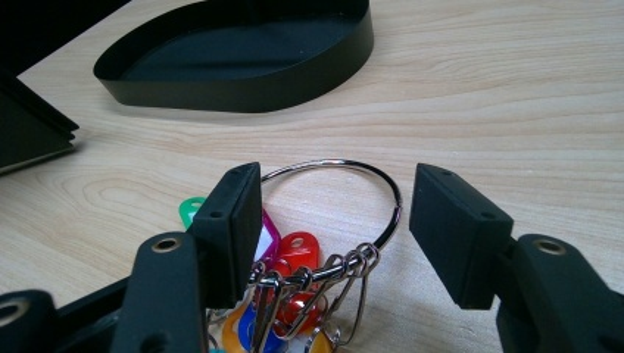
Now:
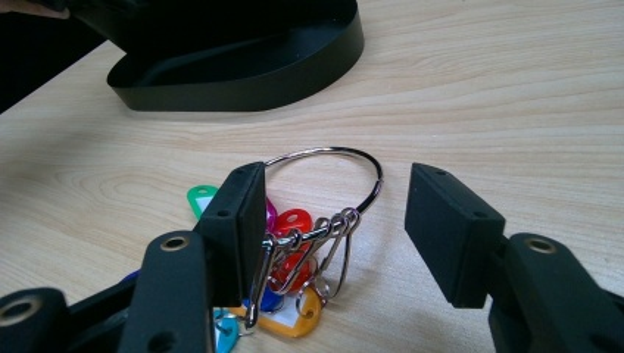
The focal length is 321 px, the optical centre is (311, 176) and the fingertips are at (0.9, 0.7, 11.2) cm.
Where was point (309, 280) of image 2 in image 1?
[320, 323]
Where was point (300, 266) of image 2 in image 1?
[310, 309]
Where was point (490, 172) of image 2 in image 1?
[520, 199]
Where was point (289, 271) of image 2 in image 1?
[296, 312]
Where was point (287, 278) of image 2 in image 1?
[294, 323]
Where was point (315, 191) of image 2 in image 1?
[323, 211]
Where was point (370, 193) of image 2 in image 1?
[388, 223]
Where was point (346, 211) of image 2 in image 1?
[362, 246]
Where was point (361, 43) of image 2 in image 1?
[371, 41]
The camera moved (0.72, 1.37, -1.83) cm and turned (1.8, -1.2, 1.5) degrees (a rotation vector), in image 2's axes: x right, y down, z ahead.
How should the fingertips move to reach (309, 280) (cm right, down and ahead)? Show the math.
Match in image 1: (320, 323)
Lens distortion: small
Without the rotation = (320, 323) rotated by (-1.8, 1.2, -1.5) degrees = (331, 335)
Shift in y = 335 - 280 = 55 px
Pixels from centre = 335 - 176 = 159 px
Depth = (focal length × move down - pixels from centre × move ahead) / shift = (321 × 1.37 - 159 × (-1.83)) / 55 = (439.77 - (-290.97)) / 55 = 730.74 / 55 = 13.3 cm
Right of the camera = (x - centre x) × depth / focal length = (309 - 311) × 13.3 / 321 = -0.1 cm
Down from the camera = (y - centre y) × depth / focal length = (280 - 176) × 13.3 / 321 = 4.3 cm
From the fingertips = (right, down, depth) - fingertips = (-0.1, 4.3, 13.3) - (0.9, 0.7, 11.2) = (-1.0, 3.6, 2.1) cm
If I closed now, would that point be between the fingertips? no
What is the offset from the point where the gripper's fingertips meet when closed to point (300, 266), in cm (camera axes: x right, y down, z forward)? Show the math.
Match in image 1: (310, 309)
Lens distortion: small
Without the rotation = (310, 309) rotated by (-1.8, 1.2, -1.5) degrees = (320, 321)
Shift in y = 321 - 266 = 55 px
Pixels from centre = 321 - 176 = 145 px
Depth = (focal length × move down - pixels from centre × move ahead) / shift = (321 × 1.37 - 145 × (-1.83)) / 55 = (439.77 - (-265.35)) / 55 = 705.12 / 55 = 12.8 cm
Right of the camera = (x - centre x) × depth / focal length = (300 - 311) × 12.8 / 321 = -0.4 cm
Down from the camera = (y - centre y) × depth / focal length = (266 - 176) × 12.8 / 321 = 3.6 cm
From the fingertips = (right, down, depth) - fingertips = (-0.4, 3.6, 12.8) - (0.9, 0.7, 11.2) = (-1.3, 2.9, 1.6) cm
If I closed now, would that point be between the fingertips? no
